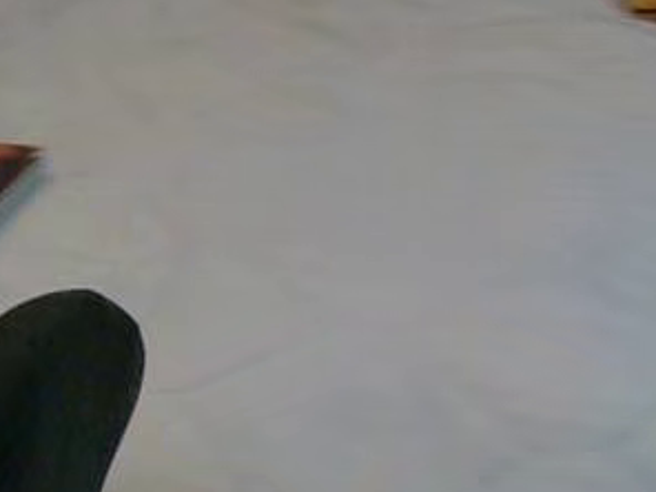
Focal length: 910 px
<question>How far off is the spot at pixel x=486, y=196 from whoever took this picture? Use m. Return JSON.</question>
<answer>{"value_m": 0.562}</answer>
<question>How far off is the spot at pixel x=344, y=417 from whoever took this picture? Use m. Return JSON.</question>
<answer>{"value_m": 0.405}</answer>
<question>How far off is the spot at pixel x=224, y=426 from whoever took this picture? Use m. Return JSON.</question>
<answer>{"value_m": 0.405}</answer>
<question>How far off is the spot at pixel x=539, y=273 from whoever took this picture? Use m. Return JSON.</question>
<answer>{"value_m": 0.485}</answer>
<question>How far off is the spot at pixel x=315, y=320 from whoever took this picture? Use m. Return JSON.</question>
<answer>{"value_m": 0.459}</answer>
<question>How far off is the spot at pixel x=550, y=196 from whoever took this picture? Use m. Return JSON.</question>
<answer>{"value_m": 0.558}</answer>
